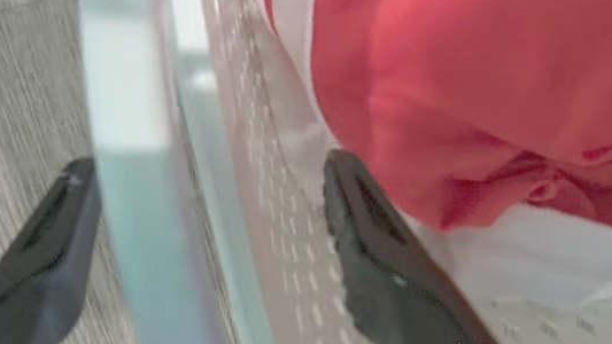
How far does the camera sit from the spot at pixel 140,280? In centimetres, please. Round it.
It's roughly 7 cm from the lens.

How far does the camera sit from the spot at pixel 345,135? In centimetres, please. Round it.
It's roughly 17 cm from the lens.

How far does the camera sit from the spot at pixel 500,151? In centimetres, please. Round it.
It's roughly 18 cm from the lens.

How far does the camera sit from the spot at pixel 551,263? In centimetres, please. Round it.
It's roughly 19 cm from the lens.

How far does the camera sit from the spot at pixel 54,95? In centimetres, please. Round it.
It's roughly 23 cm from the lens.

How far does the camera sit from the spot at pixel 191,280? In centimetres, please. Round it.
It's roughly 8 cm from the lens.

